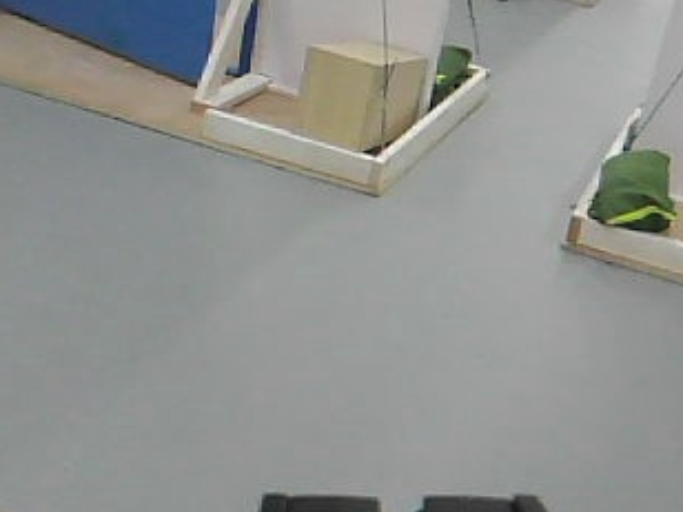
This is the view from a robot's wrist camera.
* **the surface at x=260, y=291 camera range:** 7.7 ft
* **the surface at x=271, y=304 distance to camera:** 7.5 ft
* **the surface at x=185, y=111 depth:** 10.5 ft
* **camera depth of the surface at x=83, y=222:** 8.2 ft
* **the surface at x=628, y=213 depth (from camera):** 9.0 ft
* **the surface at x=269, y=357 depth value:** 6.9 ft
